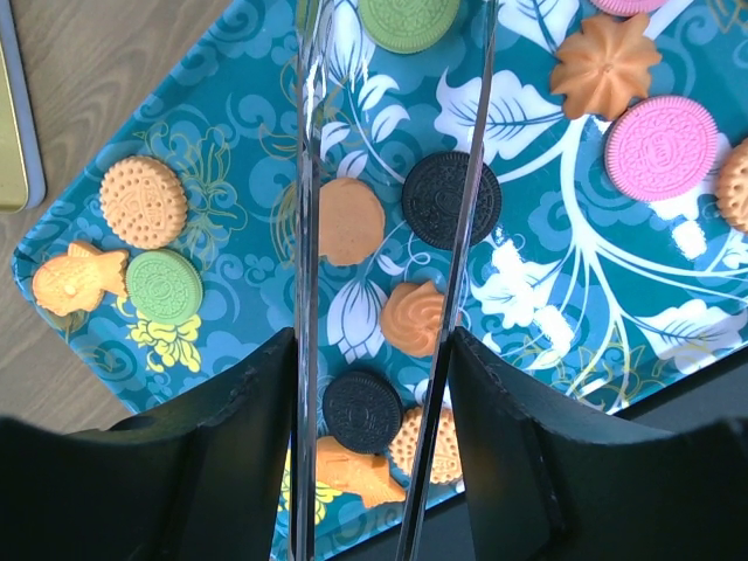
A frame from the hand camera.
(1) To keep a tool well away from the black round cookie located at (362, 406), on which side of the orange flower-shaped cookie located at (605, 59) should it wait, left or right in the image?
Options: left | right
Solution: right
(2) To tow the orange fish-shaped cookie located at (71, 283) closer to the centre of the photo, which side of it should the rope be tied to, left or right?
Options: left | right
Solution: right
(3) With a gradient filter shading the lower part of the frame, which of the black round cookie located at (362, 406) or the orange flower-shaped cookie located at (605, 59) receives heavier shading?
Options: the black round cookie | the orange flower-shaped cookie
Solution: the black round cookie
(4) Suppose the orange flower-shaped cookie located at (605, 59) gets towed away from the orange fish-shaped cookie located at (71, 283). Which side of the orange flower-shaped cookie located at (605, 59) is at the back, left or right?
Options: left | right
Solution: left
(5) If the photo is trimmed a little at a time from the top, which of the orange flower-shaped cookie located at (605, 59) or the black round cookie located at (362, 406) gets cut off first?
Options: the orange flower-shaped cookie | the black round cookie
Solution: the orange flower-shaped cookie
